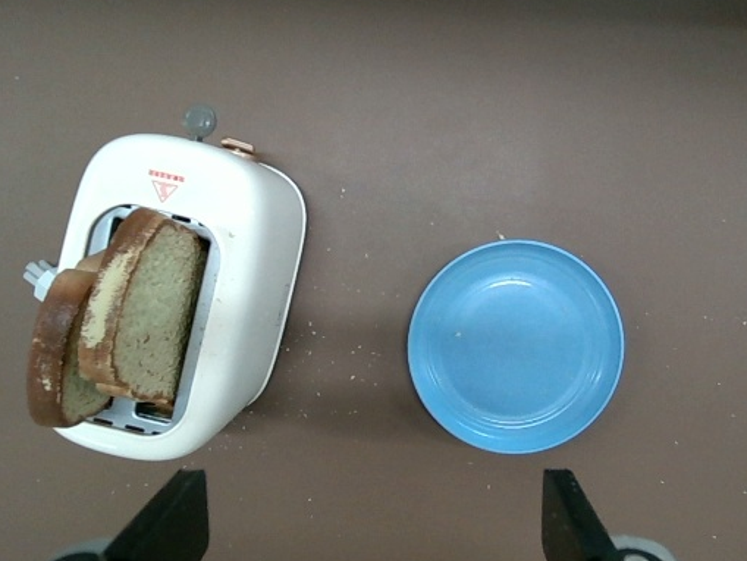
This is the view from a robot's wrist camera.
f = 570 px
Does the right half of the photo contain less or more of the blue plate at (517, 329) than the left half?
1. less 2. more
2. more
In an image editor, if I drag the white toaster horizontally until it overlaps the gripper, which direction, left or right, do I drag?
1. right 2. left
1. right
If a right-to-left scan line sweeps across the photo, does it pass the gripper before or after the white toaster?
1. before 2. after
1. before
